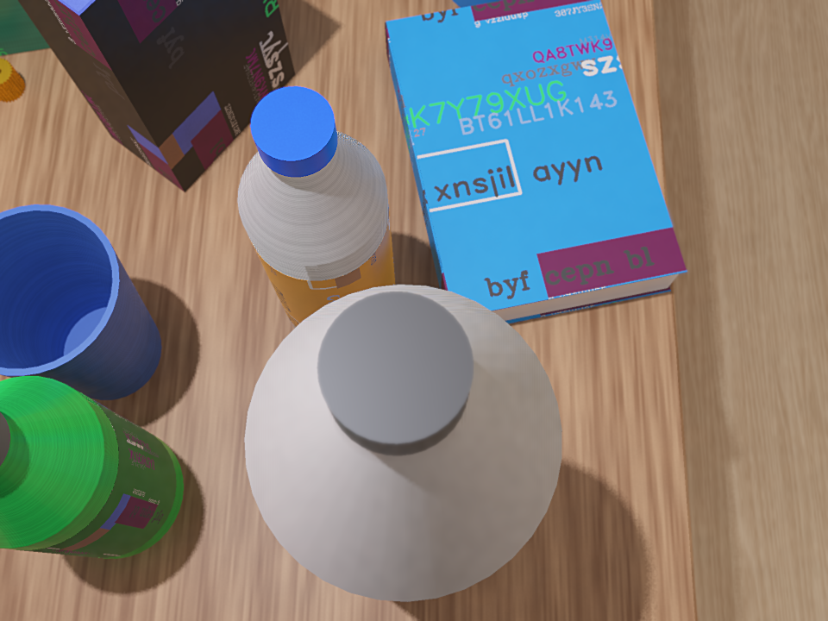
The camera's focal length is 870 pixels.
Prompt: The point at [630, 203] nearer to the lens than the point at [324, 299]? Return a boolean.
Response: false

Prompt: How far would I have to move to get from the bottle near [403, 442] to the book near [530, 158] in a straight line? [cm] Answer in a sentence.
Response: A straight line from the bottle near [403, 442] to the book near [530, 158] would be 35.1 centimetres long.

Prompt: Report the depth value at the point at [671, 74]. [cm] Answer in a sentence.
Response: In this image, the depth of the point at [671, 74] is roughly 151.9 centimetres.

Prompt: What's the z-distance of the point at [322, 543] from the camera? [cm] Answer in a sentence.
Response: In this image, the depth of the point at [322, 543] is roughly 21.9 centimetres.

Prompt: What's the range from the camera to the point at [588, 72]? [cm] Answer in a sentence.
Response: From the viewpoint of this photo, the point at [588, 72] is 50.6 centimetres away.

Prompt: Work out which of the point at [436, 253] and the bottle near [403, 442] is closer to the camera. Answer in a sentence.
Response: Comparing how far the point at [436, 253] and the bottle near [403, 442] are from the camera, the nearer is the bottle near [403, 442].

Prompt: Would you say the book near [530, 158] or the point at [754, 283] is farther from the camera? Answer in a sentence.
Response: Between the point at [754, 283] and the book near [530, 158], the one that lies farther from the camera is the point at [754, 283].

Prompt: Please determine how far apart the point at [436, 253] and the cup near [70, 304] are. [cm] Answer in a sentence.
Response: The Euclidean distance from the point at [436, 253] to the cup near [70, 304] measures 20.2 centimetres.

